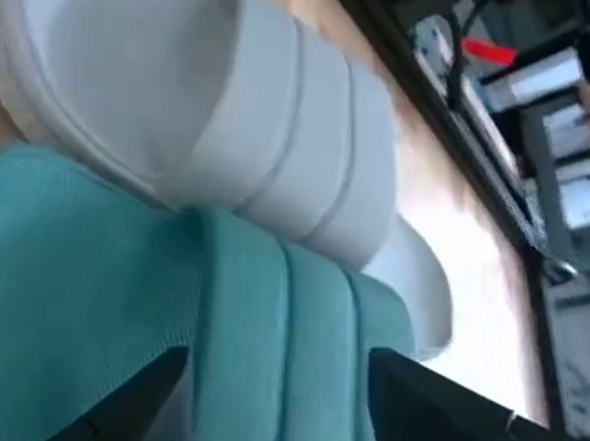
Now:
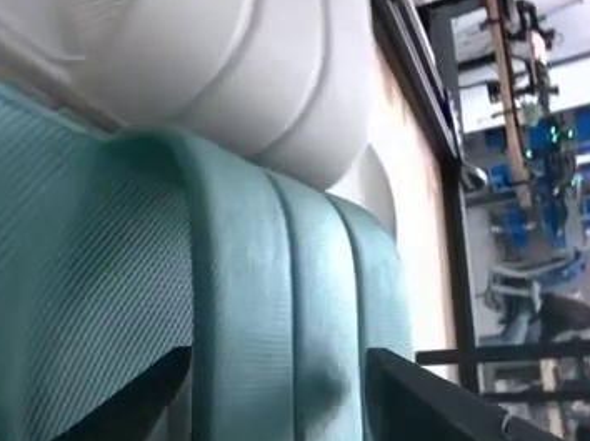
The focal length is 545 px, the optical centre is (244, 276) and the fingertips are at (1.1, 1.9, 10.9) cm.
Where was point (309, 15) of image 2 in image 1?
[337, 135]
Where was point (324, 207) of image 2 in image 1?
[331, 271]
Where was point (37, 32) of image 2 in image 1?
[132, 159]
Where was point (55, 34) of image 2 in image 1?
[145, 160]
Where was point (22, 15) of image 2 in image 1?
[123, 149]
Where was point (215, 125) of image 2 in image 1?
[264, 219]
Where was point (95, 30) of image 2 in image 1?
[172, 159]
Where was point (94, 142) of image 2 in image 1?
[158, 216]
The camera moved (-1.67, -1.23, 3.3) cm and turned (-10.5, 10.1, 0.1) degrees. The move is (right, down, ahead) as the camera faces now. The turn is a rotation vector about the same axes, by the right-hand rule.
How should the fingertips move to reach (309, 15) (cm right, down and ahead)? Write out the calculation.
In image 1: (337, 135)
Lens distortion: small
Without the rotation = (337, 135) rotated by (10.5, -10.1, -0.1) degrees = (242, 25)
Disparity in x = 242 - 309 = -67 px
Pixels from centre = 242 - 244 = -2 px
Depth = (focal length * move right - pixels from centre * move ahead) / disparity = (545 * (-1.67) - (-2) * 3.3) / (-67) = (-910.15 - (-6.6)) / (-67) = -903.55 / (-67) = 13.5 cm
Right of the camera = (x - centre x) * depth / focal length = (309 - 244) * 13.5 / 545 = 1.6 cm
Down from the camera = (y - centre y) * depth / focal length = (15 - 276) * 13.5 / 545 = -6.5 cm
Offset = (right, down, depth) - fingertips = (1.6, -6.5, 13.5) - (1.1, 1.9, 10.9) = (0.5, -8.4, 2.6) cm
Between the fingers? no
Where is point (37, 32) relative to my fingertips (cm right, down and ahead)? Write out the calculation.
In image 1: (132, 159)
Lens distortion: small, but the shift is too small to rely on once the turn is undone
Estimated depth: about 10.1 cm
Right of the camera = (x - centre x) * depth / focal length = (37 - 244) * 10.1 / 545 = -3.8 cm
Down from the camera = (y - centre y) * depth / focal length = (32 - 276) * 10.1 / 545 = -4.5 cm
Offset = (right, down, depth) - fingertips = (-3.8, -4.5, 10.1) - (1.1, 1.9, 10.9) = (-4.9, -6.4, -0.8) cm
Between the fingers? no
